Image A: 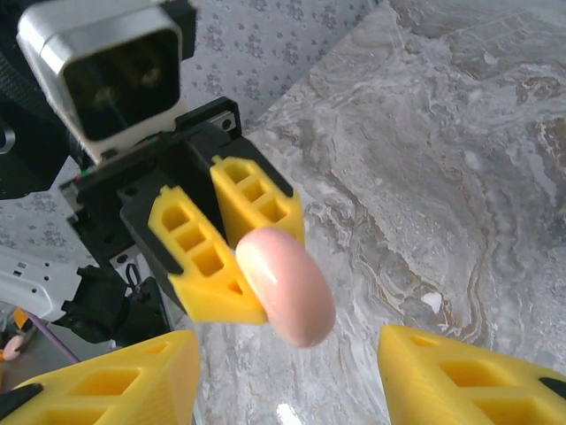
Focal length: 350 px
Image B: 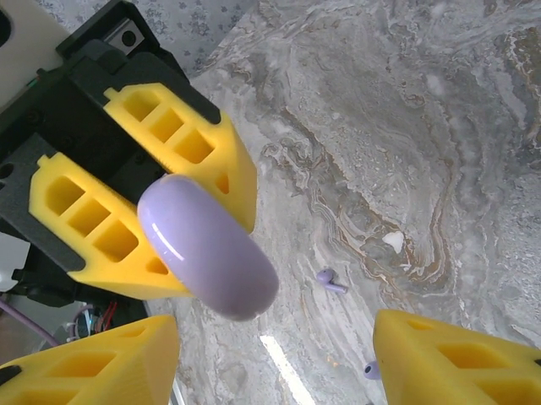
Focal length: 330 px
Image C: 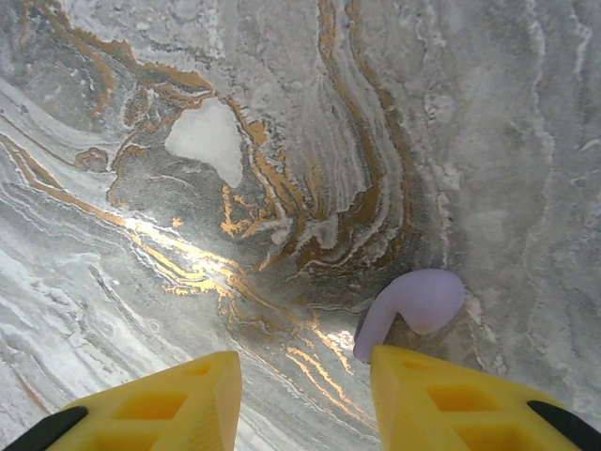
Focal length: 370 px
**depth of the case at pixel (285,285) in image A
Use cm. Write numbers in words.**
twelve centimetres

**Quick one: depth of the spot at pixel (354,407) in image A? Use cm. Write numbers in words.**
thirty-three centimetres

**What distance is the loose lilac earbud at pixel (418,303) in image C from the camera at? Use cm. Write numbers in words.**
nine centimetres

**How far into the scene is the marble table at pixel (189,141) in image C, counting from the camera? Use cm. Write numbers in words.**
nine centimetres

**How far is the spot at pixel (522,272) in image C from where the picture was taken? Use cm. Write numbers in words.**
nine centimetres

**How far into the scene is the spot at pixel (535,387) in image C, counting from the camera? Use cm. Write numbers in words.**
nine centimetres

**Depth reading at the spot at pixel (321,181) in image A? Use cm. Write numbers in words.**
fifty-three centimetres

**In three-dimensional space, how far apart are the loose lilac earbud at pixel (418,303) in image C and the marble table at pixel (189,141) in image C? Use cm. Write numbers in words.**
seven centimetres

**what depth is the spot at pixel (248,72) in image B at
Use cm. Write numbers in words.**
fifty-five centimetres

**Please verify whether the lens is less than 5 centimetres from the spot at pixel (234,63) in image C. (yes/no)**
no

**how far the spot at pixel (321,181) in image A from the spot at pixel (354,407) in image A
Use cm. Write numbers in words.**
thirty-one centimetres

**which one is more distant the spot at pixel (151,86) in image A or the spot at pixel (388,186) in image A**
the spot at pixel (388,186) in image A

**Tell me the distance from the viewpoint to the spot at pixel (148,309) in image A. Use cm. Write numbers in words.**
fifty-three centimetres

